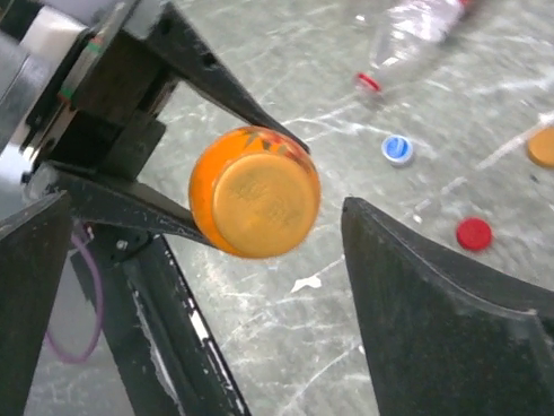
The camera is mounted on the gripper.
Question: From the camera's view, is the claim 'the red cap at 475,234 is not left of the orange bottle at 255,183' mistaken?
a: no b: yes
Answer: a

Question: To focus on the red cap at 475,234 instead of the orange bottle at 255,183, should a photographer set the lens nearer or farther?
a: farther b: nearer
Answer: a

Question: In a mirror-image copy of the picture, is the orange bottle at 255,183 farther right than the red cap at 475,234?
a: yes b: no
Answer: a

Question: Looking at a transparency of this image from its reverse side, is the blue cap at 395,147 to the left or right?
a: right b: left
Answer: b

